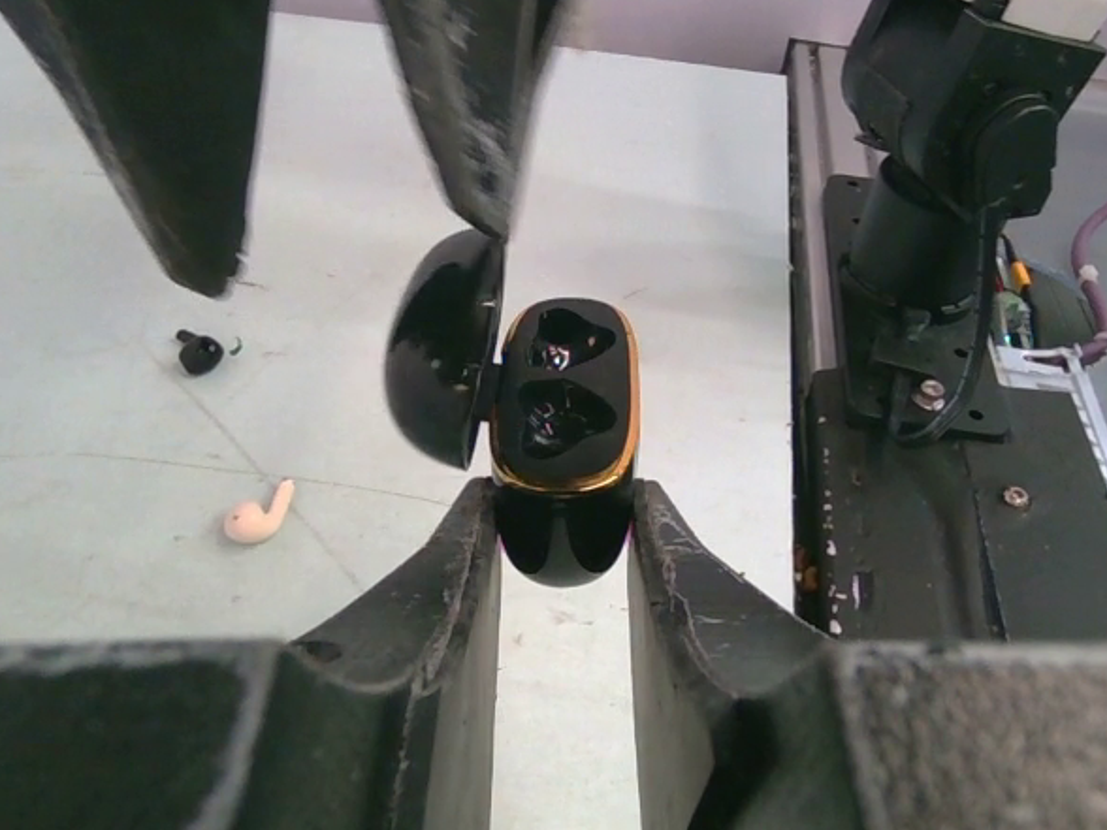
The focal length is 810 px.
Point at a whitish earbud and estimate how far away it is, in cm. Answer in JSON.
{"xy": [251, 524], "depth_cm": 29.0}
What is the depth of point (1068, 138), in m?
0.551
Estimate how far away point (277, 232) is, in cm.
42.8
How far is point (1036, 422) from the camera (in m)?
0.355
